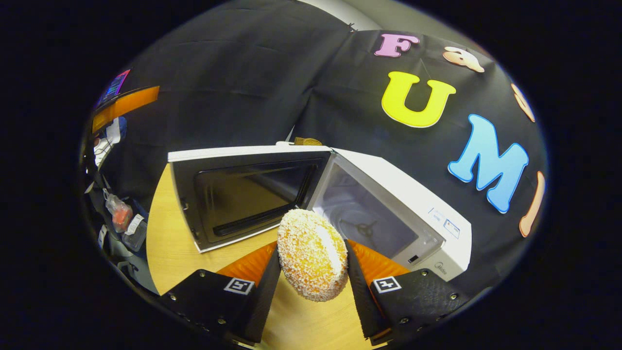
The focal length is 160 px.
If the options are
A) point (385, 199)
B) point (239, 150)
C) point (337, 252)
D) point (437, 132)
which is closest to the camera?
point (337, 252)

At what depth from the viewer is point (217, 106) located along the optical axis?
32.94 inches

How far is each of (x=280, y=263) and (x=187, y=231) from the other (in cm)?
30.5

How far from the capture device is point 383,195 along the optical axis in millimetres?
252

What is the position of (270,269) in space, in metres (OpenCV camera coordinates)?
(-0.029, 0.074, 0.091)

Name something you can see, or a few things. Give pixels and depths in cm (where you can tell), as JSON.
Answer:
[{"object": "screen", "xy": [113, 86]}, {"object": "white microwave", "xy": [418, 199]}, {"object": "round sugar-coated bun", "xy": [311, 253], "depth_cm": 11.0}]

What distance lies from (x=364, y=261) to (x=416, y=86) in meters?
0.777

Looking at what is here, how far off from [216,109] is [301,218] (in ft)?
3.731

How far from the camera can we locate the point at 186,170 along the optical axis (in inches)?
5.73

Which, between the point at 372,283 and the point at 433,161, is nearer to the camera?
the point at 372,283

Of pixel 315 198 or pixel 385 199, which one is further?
pixel 315 198

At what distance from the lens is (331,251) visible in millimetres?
112

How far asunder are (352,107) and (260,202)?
71.9 cm

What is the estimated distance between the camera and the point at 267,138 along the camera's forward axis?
1077mm

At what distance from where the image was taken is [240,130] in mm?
1049

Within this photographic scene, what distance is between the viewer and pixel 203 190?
0.184 metres

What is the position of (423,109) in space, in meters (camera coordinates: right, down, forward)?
(0.462, -0.323, 0.460)

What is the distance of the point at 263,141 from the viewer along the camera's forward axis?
3.613ft
